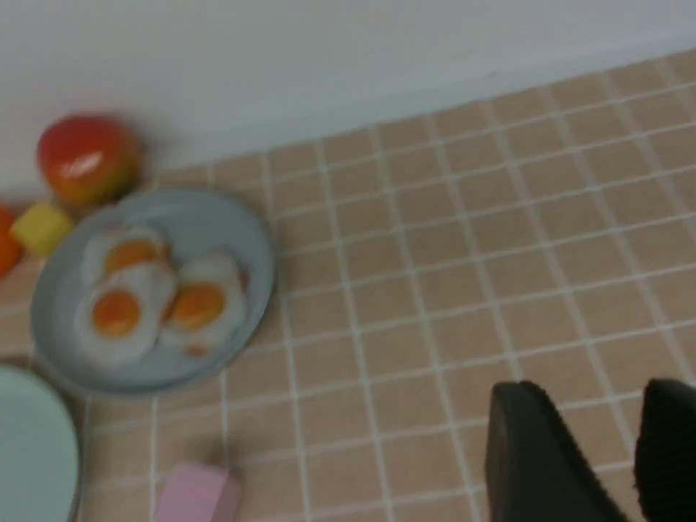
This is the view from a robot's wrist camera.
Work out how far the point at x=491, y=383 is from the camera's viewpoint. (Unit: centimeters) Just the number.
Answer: 41.6
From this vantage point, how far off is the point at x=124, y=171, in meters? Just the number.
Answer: 0.530
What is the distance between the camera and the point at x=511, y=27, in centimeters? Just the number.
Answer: 53.7
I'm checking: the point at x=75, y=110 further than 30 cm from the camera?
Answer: Yes
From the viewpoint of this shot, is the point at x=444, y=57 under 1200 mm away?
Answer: Yes
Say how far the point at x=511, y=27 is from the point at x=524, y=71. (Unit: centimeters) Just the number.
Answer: 4.1
